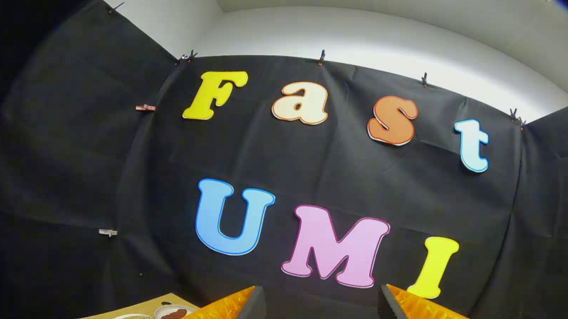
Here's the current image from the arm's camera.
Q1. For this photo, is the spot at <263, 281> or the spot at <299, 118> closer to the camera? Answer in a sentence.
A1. In the comparison between the spot at <263, 281> and the spot at <299, 118>, the closer to the camera is the spot at <263, 281>.

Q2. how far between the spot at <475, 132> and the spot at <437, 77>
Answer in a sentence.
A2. The direct distance between the spot at <475, 132> and the spot at <437, 77> works out to 40.6 cm.

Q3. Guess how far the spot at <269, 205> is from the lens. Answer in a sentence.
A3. The spot at <269, 205> sits 85.2 cm from the camera.

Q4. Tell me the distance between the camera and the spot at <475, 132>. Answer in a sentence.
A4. Measured from the camera, the spot at <475, 132> is 80.5 cm away.

